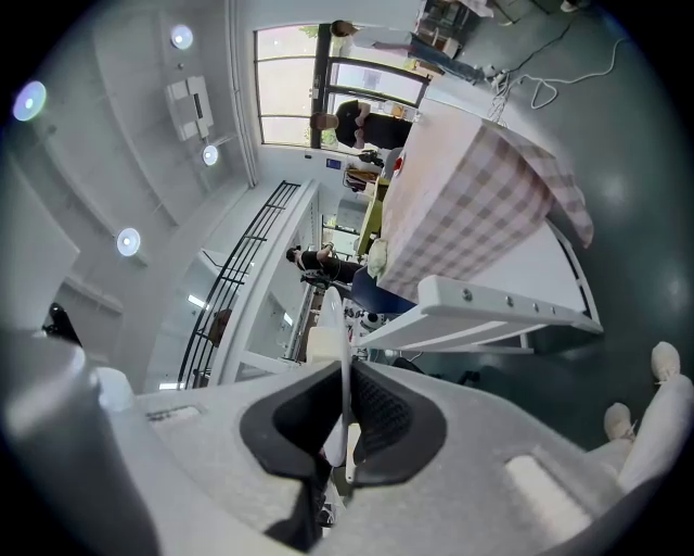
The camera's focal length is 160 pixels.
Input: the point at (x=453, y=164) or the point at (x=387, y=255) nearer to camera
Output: The point at (x=453, y=164).
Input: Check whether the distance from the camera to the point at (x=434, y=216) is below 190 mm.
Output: No.
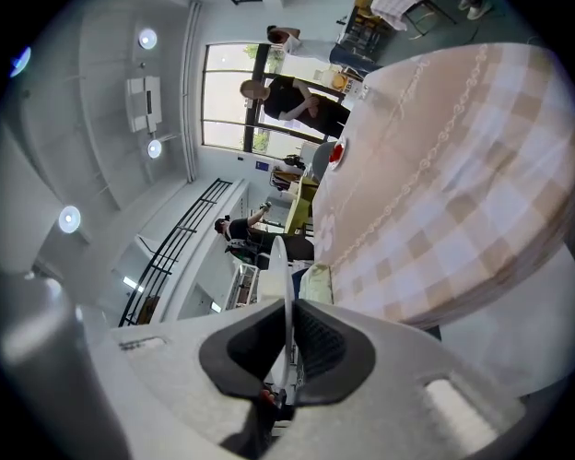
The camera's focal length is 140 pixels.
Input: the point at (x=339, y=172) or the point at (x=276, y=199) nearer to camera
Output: The point at (x=339, y=172).
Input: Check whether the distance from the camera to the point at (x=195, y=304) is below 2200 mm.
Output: No.
